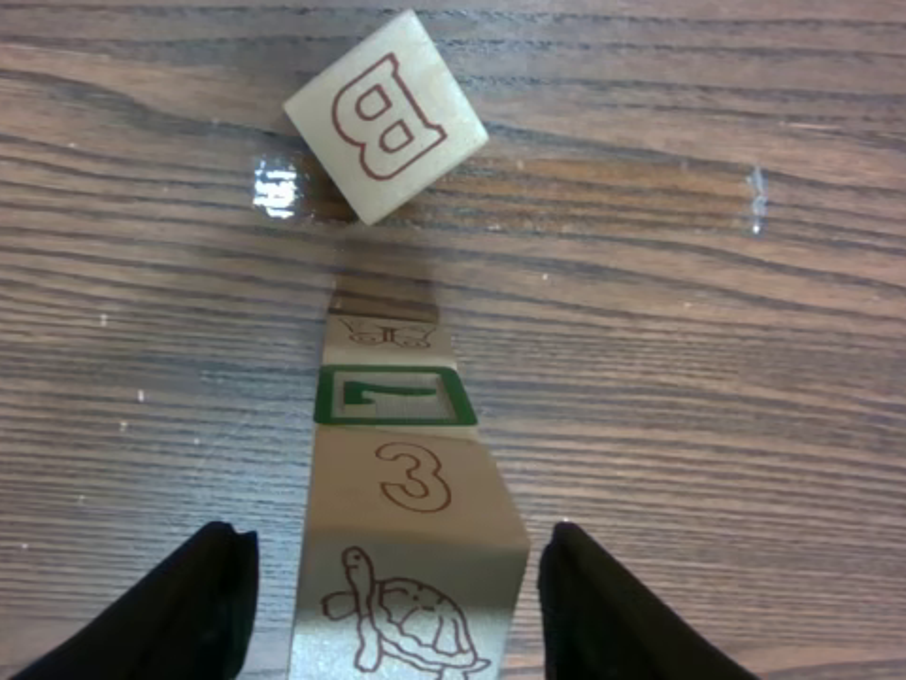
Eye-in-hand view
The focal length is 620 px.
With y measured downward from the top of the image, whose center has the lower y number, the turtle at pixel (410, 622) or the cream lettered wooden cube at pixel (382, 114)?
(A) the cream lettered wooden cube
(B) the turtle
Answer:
(A)
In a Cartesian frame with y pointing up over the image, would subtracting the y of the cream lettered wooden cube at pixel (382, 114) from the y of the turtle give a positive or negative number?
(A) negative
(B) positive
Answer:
(A)
